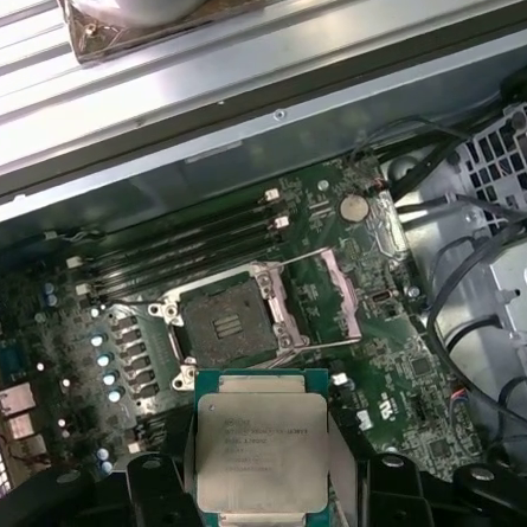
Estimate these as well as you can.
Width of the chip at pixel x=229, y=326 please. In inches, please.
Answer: 2.3 in
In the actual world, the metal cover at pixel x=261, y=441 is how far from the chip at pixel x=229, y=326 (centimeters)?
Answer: 18.5 cm
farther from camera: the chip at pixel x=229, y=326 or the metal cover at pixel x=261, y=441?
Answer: the chip
